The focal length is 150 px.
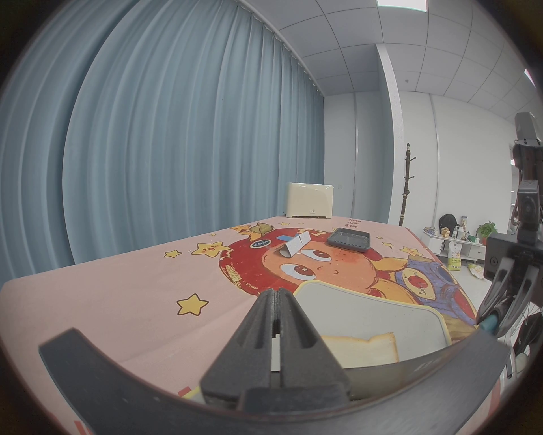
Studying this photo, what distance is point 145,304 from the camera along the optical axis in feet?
0.41

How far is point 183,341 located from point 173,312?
42 millimetres

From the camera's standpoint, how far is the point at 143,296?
0.450 feet

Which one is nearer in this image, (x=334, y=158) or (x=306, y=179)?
(x=306, y=179)

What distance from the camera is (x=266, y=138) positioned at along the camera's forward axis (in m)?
1.29

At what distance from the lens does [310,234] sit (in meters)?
0.43

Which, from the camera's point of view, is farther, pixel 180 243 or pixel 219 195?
pixel 219 195

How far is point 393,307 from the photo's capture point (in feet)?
0.43

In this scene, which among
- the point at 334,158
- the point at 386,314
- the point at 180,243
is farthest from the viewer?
the point at 334,158

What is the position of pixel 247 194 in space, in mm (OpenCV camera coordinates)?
(-201, -204, 1246)

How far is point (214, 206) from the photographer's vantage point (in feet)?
3.18

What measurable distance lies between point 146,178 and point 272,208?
1.18 metres

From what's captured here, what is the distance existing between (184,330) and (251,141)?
1295mm

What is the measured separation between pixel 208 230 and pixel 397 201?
180.0cm

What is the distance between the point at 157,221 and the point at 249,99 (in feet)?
3.84

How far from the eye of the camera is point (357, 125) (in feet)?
7.14

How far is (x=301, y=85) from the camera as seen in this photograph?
1.65 metres

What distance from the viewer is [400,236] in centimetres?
41.1

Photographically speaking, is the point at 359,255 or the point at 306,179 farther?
the point at 306,179

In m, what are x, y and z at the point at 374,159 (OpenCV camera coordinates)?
(1.788, -1.006, 2.099)

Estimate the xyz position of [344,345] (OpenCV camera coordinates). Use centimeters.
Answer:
(6.1, 10.6, 9.0)

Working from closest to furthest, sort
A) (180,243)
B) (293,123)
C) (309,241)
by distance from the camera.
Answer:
1. (180,243)
2. (309,241)
3. (293,123)

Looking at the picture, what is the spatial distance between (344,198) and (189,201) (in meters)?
2.54
